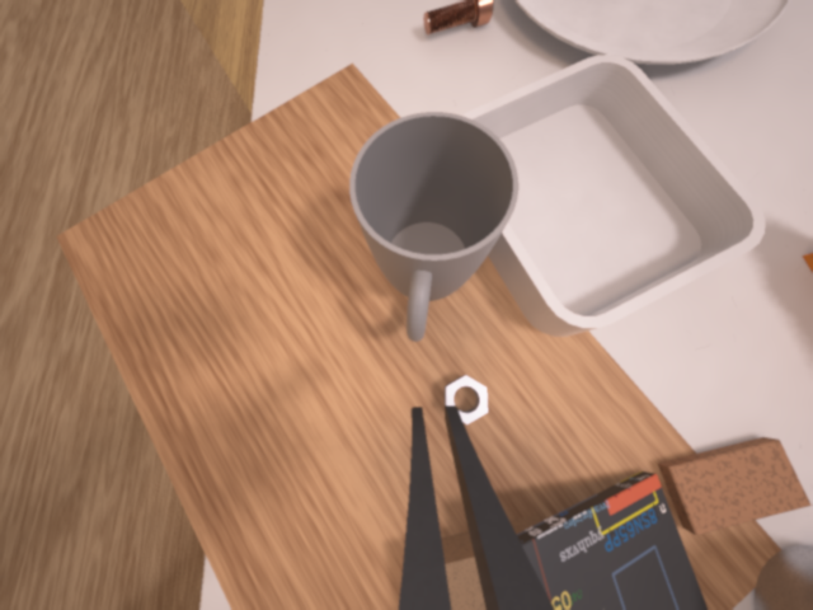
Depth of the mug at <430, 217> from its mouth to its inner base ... 9 cm
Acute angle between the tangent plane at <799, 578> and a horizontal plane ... 90 deg
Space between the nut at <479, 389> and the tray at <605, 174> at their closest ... 6 cm
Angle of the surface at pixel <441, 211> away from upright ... 7 deg
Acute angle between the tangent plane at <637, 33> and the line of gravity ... 90 deg
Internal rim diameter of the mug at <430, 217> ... 7 cm
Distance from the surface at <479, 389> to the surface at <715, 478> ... 15 cm
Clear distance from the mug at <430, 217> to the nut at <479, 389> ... 4 cm
